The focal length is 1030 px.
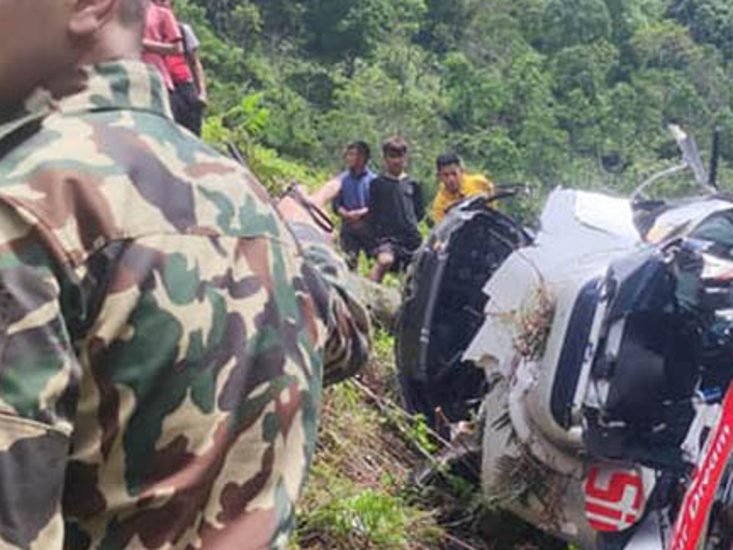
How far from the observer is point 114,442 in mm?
980

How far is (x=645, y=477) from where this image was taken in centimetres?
390

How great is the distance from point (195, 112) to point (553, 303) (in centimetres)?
332

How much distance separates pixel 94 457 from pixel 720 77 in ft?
159

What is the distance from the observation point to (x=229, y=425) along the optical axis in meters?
1.04

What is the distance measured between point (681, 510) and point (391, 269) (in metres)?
4.67

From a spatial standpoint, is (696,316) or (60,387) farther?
(696,316)

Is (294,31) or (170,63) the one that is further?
(294,31)

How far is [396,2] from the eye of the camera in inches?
1629

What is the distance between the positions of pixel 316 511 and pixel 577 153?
31.6 metres

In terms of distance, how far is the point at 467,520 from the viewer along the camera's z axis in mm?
4727

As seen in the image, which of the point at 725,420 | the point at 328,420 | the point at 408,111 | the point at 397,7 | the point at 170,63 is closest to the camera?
the point at 725,420

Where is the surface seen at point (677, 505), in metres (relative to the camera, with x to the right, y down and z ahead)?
(1.24, 0.91, 3.93)

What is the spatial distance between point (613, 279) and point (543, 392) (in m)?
0.52

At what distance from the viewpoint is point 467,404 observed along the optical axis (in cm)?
560

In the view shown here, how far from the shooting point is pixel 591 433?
386 centimetres

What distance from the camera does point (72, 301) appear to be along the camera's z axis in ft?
3.11

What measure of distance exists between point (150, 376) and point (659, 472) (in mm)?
3294

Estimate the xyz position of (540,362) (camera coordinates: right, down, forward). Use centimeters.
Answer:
(71, 35, 410)

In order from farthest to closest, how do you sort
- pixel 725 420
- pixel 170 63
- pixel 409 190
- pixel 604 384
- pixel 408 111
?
1. pixel 408 111
2. pixel 409 190
3. pixel 170 63
4. pixel 604 384
5. pixel 725 420

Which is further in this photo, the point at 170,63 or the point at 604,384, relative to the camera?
the point at 170,63

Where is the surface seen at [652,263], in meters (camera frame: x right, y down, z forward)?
(1.12, -0.04, 3.94)

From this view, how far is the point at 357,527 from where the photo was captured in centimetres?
404
